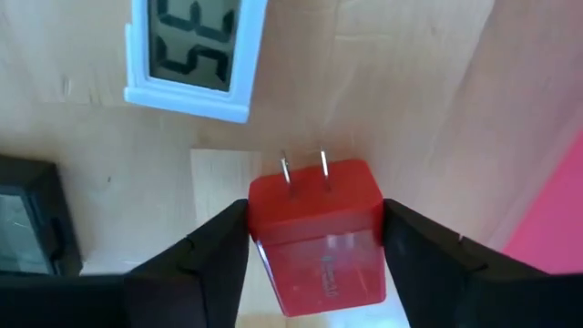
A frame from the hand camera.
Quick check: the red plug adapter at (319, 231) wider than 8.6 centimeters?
no
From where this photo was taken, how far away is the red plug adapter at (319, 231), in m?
0.097 meters
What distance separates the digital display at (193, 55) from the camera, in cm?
7.8 centimeters
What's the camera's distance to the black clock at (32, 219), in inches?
4.2 inches
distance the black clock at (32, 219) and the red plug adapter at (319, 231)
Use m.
0.104 meters
